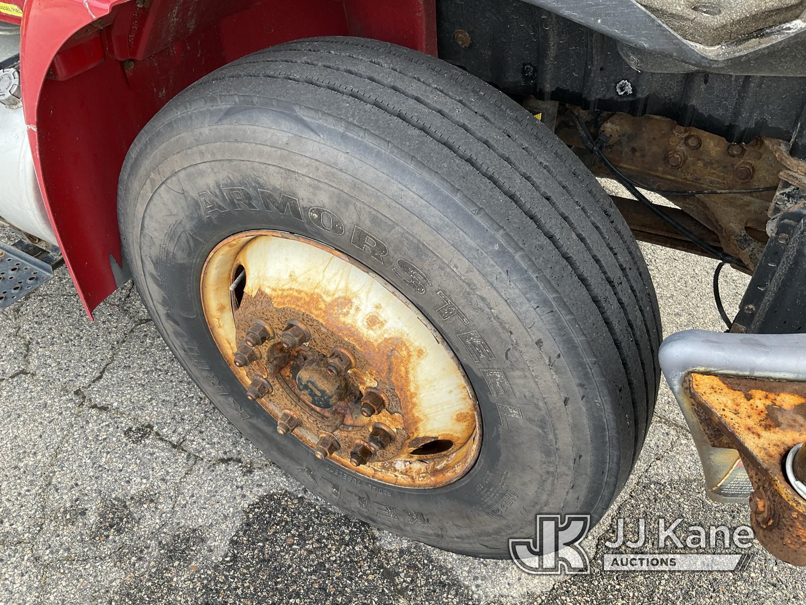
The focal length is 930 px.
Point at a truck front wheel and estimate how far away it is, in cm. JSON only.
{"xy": [396, 288], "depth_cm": 154.9}
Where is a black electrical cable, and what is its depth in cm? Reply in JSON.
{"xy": [646, 201], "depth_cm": 207.7}
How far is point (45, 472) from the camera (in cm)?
215.4
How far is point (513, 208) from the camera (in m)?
1.468
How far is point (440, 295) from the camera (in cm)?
149.5
